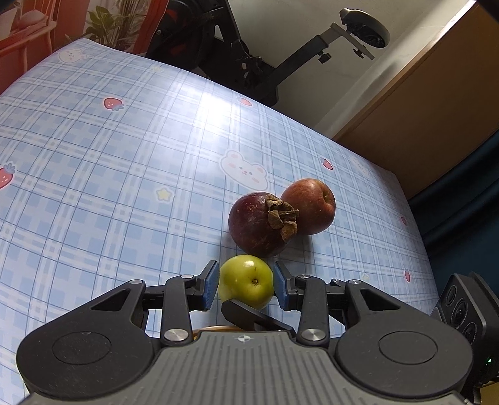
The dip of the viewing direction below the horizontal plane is 46 deg.
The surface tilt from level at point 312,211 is 52 deg.
